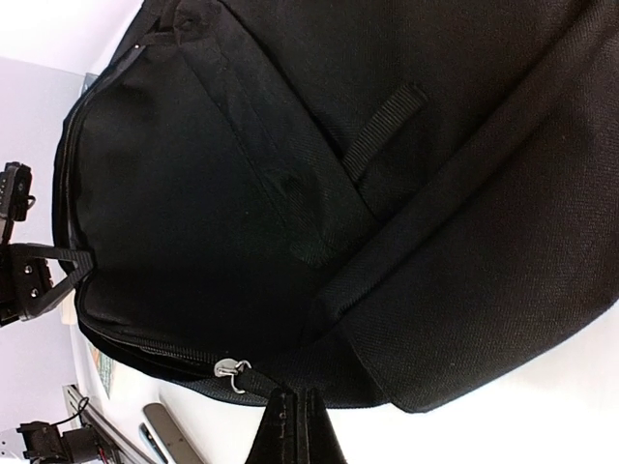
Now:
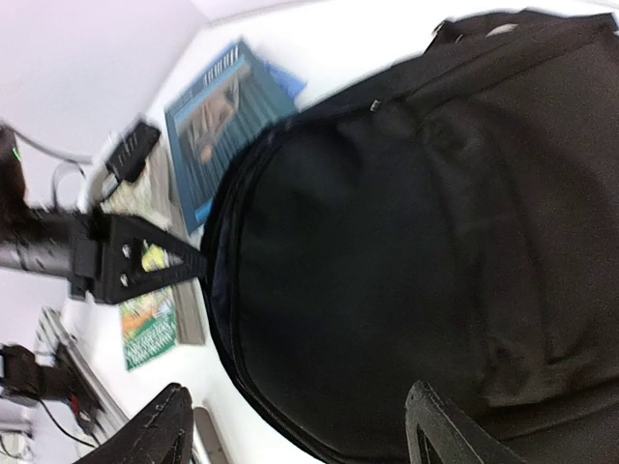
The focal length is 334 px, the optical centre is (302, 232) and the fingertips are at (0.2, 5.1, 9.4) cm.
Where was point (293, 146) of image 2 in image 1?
[93, 118]
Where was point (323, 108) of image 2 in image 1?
[107, 77]
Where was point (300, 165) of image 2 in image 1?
[104, 131]
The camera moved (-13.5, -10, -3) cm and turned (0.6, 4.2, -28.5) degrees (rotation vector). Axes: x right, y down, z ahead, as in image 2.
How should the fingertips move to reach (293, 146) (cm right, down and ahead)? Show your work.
In image 1: (93, 118)
Lens distortion: too large to triangulate
Depth ≈ 27.8 cm
Right of the camera ≈ -0.8 cm
Down from the camera ≈ -7.4 cm
Offset = (right, down, depth) − fingertips = (-0.8, -7.4, 27.8) − (0.2, 5.1, 9.4) = (-1.0, -12.5, 18.4) cm
If I closed now, would that point be between the fingertips? no
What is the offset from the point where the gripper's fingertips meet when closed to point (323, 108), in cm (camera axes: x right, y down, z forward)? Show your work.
In image 1: (107, 77)
Lens distortion: too large to triangulate
Depth ≈ 26.9 cm
Right of the camera ≈ 1.8 cm
Down from the camera ≈ -10.5 cm
Offset = (right, down, depth) − fingertips = (1.8, -10.5, 26.9) − (0.2, 5.1, 9.4) = (1.6, -15.6, 17.5) cm
If I closed now, would that point be between the fingertips? no
